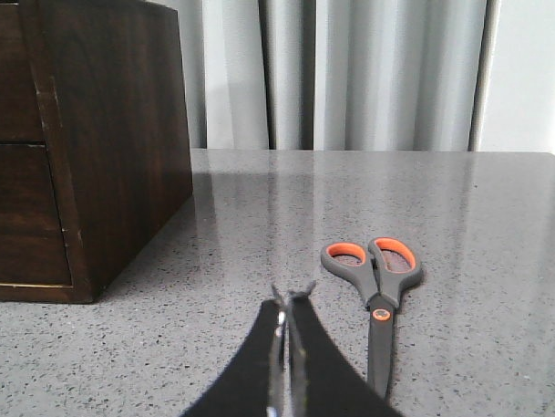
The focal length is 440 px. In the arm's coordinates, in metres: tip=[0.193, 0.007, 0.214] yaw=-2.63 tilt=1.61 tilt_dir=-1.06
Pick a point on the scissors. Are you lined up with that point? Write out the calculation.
Scissors: at (381, 290)
Spot straight below the gripper: below the picture
Error right in the picture: about 0.063 m
Error up in the picture: about 0.174 m
Picture right, in the arm's axes = (cos(yaw), sin(yaw)) = (cos(-2.63), sin(-2.63)) = (-0.872, -0.490)
Picture up, in the arm's axes = (-sin(yaw), cos(yaw)) = (0.490, -0.872)
Move = error right * picture right + error up * picture up = 0.063 * (-0.872, -0.490) + 0.174 * (0.490, -0.872) = (0.030, -0.183) m
New position = tip + move = (0.193, 0.007) + (0.030, -0.183) = (0.223, -0.176) m
Length of the move = sqrt(0.030^2 + (-0.183)^2) = 0.185 m
Lined up (within 0.02 m)? 0.185 >= 0.02, so no
